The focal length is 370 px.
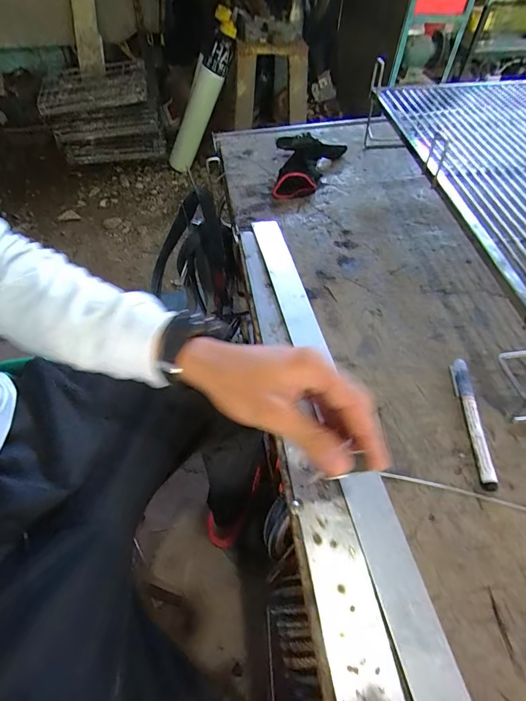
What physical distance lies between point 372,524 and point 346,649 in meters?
0.09

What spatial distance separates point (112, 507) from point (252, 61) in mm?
1930

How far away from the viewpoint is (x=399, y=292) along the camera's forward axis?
493 mm

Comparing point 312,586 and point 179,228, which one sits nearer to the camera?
point 312,586

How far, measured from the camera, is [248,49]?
1641mm

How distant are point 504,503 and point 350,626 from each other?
6.76 inches

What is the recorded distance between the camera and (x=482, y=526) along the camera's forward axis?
0.32m

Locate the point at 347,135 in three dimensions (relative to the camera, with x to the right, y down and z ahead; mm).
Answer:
(179, -453, 782)

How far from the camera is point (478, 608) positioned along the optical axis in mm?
283

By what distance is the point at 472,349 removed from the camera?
432mm

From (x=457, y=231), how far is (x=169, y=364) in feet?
1.66

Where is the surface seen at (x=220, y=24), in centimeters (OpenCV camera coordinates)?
(-19.6, -149.9, 170.6)

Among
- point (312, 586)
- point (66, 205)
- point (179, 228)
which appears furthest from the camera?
point (66, 205)

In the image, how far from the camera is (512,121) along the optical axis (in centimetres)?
65.1

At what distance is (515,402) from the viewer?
1.254 ft

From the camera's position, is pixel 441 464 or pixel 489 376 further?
pixel 489 376

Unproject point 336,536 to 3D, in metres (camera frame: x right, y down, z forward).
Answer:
(0.062, 0.157, 0.312)

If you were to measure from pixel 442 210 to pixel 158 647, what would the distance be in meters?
0.68

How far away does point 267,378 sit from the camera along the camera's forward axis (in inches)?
10.40

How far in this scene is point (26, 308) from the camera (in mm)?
315

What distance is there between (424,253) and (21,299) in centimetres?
50.4

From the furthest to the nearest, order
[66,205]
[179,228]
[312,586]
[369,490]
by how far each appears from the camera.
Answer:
[66,205]
[179,228]
[369,490]
[312,586]

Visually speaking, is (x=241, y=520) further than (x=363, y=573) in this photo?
Yes
